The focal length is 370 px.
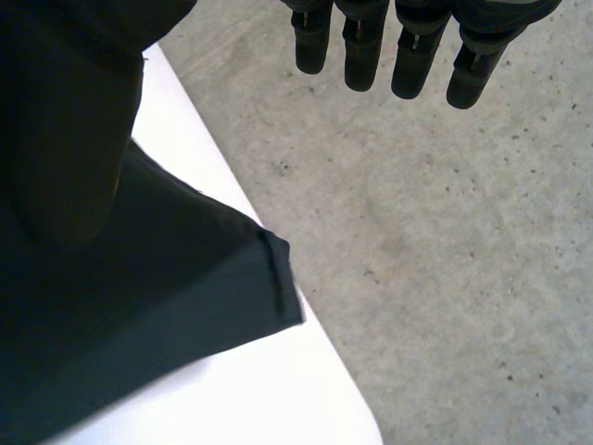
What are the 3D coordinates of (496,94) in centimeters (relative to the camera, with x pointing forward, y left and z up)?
(48.1, -26.9, 16.7)

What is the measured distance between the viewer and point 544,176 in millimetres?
481

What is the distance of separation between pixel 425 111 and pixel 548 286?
0.962 ft

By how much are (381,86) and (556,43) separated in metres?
0.220

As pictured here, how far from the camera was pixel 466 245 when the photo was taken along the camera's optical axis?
514 mm

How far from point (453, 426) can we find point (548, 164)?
0.406m

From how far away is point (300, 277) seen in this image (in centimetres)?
57.4

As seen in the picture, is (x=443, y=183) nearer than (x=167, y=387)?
No

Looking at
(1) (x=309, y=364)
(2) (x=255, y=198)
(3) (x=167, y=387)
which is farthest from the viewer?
(2) (x=255, y=198)

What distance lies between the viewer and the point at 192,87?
1.868ft

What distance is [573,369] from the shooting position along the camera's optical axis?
0.504m

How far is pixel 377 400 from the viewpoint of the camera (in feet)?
1.877

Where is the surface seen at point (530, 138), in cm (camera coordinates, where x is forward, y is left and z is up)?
(47.9, -31.4, 10.7)

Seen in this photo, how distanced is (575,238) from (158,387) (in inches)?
21.01

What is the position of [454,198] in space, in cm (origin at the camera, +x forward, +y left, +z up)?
(50.9, -22.5, 2.9)

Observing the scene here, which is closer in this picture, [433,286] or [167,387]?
[167,387]

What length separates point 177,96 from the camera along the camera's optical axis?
20.63 inches

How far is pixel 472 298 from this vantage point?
0.521 metres

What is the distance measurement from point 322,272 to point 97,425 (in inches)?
16.10

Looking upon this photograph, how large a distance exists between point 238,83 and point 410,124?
0.261 metres

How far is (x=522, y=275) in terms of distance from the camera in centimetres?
50.3

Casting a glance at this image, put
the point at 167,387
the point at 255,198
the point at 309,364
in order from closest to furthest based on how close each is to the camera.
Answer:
the point at 167,387 → the point at 309,364 → the point at 255,198

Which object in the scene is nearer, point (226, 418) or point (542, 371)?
point (226, 418)
